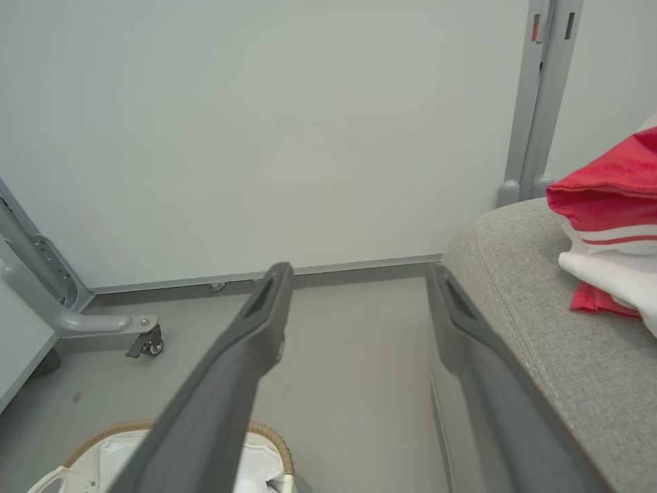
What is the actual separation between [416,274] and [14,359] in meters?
0.806

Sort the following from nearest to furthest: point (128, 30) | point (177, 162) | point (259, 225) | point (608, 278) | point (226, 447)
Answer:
point (226, 447) → point (608, 278) → point (128, 30) → point (177, 162) → point (259, 225)

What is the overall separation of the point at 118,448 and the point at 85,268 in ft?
1.612

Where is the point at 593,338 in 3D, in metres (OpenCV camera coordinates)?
(0.177, 0.062, 0.212)

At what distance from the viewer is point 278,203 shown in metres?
0.658

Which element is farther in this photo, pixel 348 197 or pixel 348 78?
pixel 348 197

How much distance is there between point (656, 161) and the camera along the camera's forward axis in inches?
7.84

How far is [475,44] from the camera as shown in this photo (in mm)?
485

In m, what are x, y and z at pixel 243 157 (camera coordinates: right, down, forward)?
(-0.151, -0.158, 0.606)

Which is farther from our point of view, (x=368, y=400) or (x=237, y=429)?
(x=368, y=400)

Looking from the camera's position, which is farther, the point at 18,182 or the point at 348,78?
the point at 18,182

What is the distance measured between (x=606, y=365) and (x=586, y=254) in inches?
3.41

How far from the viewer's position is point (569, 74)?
0.498 meters

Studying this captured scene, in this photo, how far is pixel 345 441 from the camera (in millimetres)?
514

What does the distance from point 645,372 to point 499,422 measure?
0.205m

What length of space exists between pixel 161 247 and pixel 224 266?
0.444ft

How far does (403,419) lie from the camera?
0.526m

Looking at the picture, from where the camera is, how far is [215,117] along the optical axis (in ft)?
1.857

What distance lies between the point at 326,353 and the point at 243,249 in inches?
10.94

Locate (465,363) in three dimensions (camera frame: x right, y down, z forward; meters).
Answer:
(0.031, 0.027, 0.075)

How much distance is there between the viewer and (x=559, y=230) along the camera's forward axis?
29.7cm

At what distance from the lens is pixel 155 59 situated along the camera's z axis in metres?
0.516

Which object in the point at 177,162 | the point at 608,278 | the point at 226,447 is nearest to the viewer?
the point at 226,447
